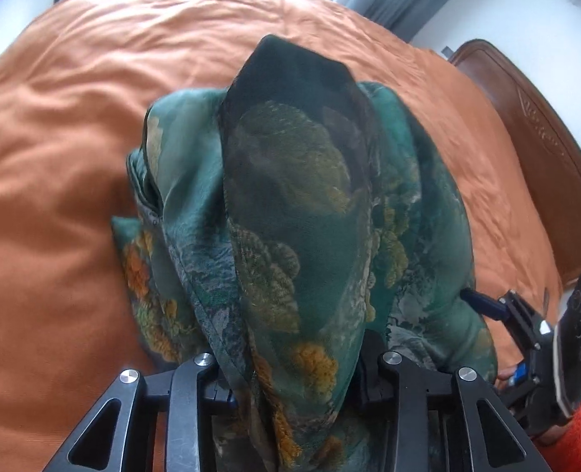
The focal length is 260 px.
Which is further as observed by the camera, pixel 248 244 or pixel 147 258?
pixel 147 258

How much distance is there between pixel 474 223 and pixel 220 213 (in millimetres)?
471

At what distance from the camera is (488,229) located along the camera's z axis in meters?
0.428

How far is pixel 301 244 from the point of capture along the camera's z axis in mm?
65

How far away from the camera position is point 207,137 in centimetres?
11.9

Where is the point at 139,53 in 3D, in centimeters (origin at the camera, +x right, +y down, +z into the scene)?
(-17.5, -21.3, 20.3)

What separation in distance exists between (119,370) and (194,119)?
0.451ft

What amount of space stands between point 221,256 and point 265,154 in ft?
0.156

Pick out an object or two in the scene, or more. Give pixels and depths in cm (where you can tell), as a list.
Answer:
- brown wooden headboard (547, 156)
- garment (297, 219): 6.4 cm
- orange bed cover (47, 177)

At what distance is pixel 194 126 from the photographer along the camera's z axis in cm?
11.7

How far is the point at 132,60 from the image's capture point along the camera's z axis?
0.627 ft

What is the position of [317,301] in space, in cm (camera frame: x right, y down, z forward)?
(0.7, 1.7, 6.5)

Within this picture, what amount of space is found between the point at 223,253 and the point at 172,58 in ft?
0.873

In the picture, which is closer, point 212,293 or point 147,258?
point 212,293

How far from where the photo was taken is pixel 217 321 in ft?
0.274

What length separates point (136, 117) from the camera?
163 millimetres

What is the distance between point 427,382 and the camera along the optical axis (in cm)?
6.5

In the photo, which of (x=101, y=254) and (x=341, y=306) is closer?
(x=341, y=306)
